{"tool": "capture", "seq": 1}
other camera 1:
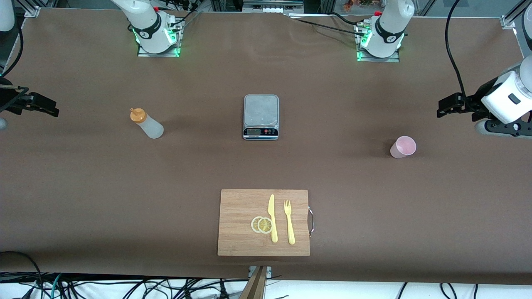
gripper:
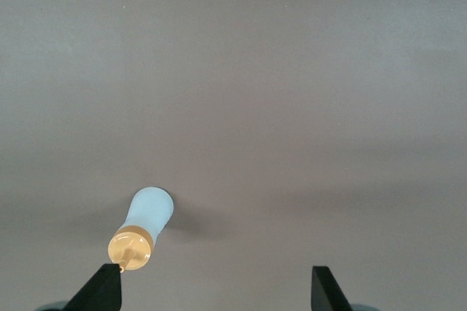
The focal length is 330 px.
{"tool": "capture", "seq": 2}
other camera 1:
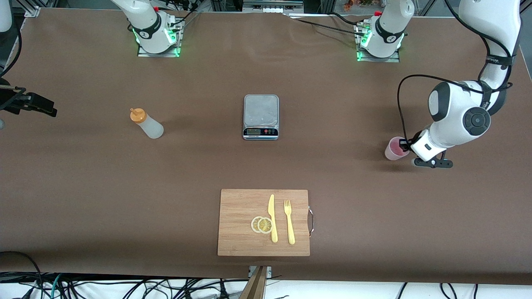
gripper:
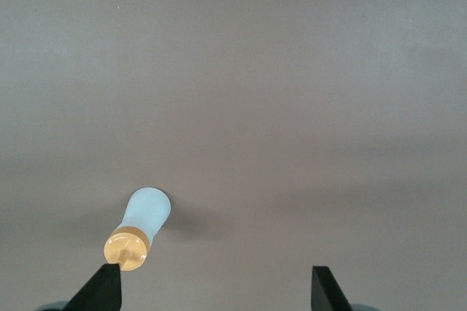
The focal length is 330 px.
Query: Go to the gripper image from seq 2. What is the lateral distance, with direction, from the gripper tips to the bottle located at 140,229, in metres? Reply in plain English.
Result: Looks like 0.12 m to the left.
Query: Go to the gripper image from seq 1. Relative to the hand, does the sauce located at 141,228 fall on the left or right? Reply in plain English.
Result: Left for the sauce located at 141,228.
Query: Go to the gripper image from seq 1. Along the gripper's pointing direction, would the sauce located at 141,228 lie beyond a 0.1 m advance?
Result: Yes.
